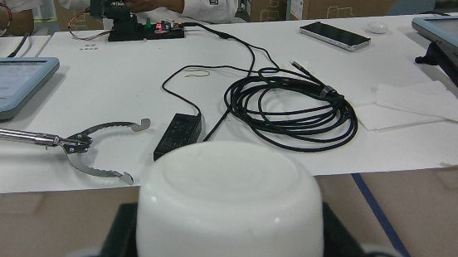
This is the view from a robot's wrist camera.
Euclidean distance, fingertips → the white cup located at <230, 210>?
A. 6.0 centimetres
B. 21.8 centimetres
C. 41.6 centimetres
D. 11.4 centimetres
A. 6.0 centimetres

